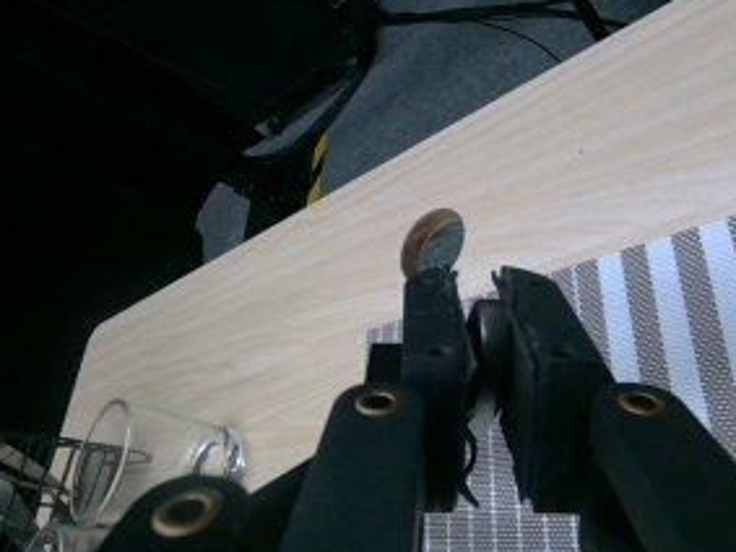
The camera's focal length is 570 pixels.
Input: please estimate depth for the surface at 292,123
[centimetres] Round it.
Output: Approx. 199 cm.
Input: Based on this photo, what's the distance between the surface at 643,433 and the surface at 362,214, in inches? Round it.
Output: Approx. 14 in.
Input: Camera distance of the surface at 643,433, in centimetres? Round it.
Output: Approx. 6 cm.
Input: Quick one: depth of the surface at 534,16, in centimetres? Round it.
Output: Approx. 130 cm.
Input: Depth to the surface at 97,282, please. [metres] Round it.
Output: Approx. 1.49 m.
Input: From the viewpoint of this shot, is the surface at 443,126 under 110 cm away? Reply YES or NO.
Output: NO.
